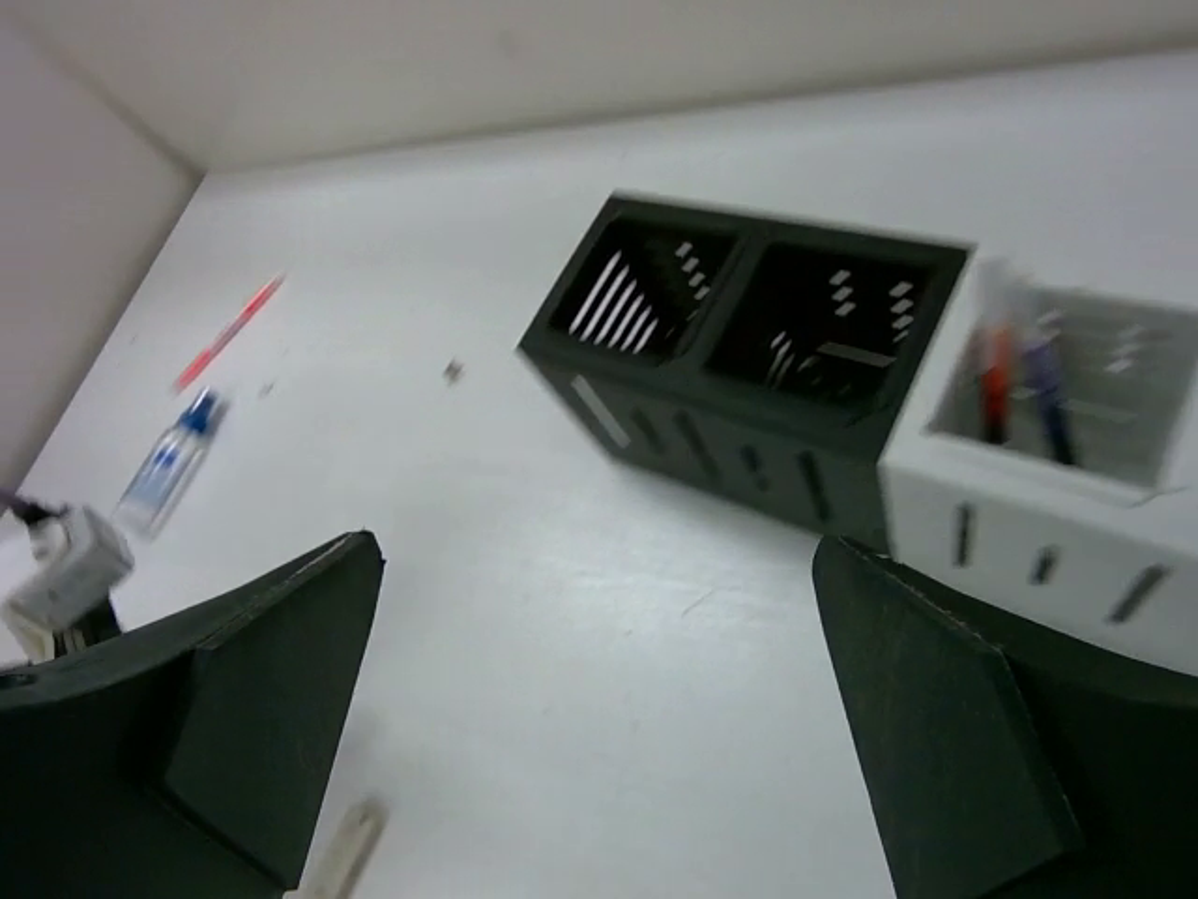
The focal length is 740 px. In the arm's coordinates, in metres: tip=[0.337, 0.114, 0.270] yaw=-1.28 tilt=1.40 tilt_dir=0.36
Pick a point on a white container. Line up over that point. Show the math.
White container: at (1049, 469)
Where the gripper would land: (791, 744)
Error right in the picture ≈ 0.116 m
Error up in the picture ≈ 0.064 m
Picture right, in the arm's axes = (cos(yaw), sin(yaw)) = (cos(-1.28), sin(-1.28)) = (0.287, -0.958)
Picture up, in the arm's axes = (-sin(yaw), cos(yaw)) = (0.958, 0.287)
Move = error right × picture right + error up × picture up = 0.116 × (0.287, -0.958) + 0.064 × (0.958, 0.287) = (0.095, -0.093) m
New position = tip + move = (0.337, 0.114) + (0.095, -0.093) = (0.432, 0.021) m
Length of the move = √(0.095² + (-0.093)²) = 0.133 m
Already lined up (within 0.02 m)? 0.133 ≥ 0.02, so no
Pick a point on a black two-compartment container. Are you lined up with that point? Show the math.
Black two-compartment container: at (749, 356)
Where the gripper would land: (791, 744)
Error right in the picture ≈ 0.015 m, ignoring height (the point only appears left of the landing spot because of the viewpoint)
Error up in the picture ≈ 0.166 m
Picture right, in the arm's axes = (cos(yaw), sin(yaw)) = (cos(-1.28), sin(-1.28)) = (0.287, -0.958)
Picture up, in the arm's axes = (-sin(yaw), cos(yaw)) = (0.958, 0.287)
Move = error right × picture right + error up × picture up = 0.015 × (0.287, -0.958) + 0.166 × (0.958, 0.287) = (0.163, 0.033) m
New position = tip + move = (0.337, 0.114) + (0.163, 0.033) = (0.500, 0.147) m
Length of the move = √(0.163² + 0.033²) = 0.166 m
Lined up (within 0.02 m)? 0.166 ≥ 0.02, so no
